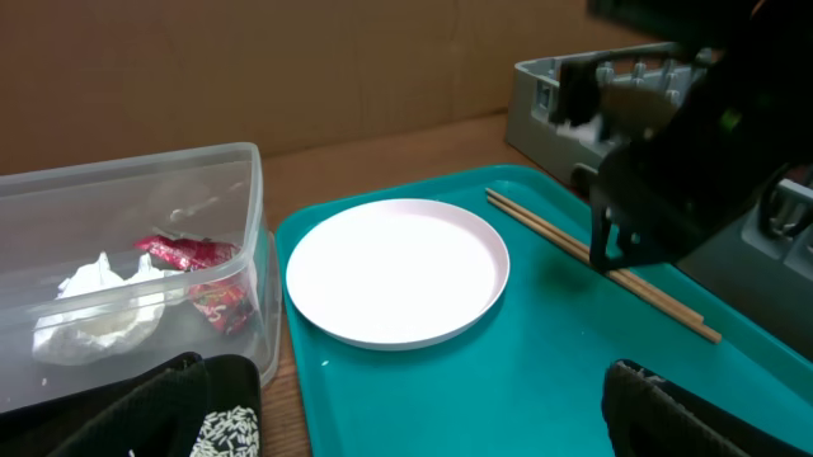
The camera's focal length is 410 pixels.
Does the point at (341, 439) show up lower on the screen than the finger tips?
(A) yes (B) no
A

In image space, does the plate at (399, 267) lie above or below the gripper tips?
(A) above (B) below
A

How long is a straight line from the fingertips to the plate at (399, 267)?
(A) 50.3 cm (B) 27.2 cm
B

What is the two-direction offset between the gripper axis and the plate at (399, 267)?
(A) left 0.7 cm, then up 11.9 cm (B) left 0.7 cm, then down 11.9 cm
B

